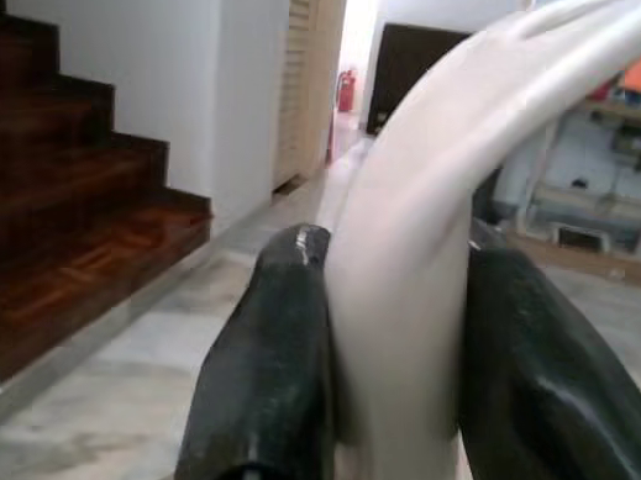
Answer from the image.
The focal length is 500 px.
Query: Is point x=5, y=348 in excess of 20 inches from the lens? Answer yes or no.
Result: Yes.
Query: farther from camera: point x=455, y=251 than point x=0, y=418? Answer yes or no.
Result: No.
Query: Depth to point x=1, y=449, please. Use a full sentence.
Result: The camera sees point x=1, y=449 at a depth of 37.0 inches.
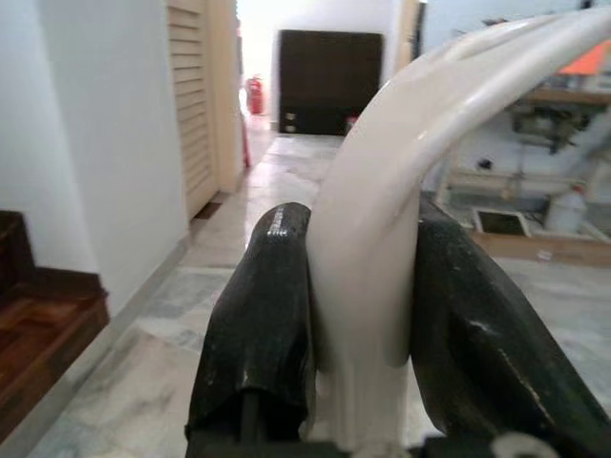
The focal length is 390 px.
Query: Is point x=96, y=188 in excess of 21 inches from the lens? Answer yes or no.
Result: Yes.
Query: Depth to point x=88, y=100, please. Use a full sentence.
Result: The camera sees point x=88, y=100 at a depth of 36.2 inches.
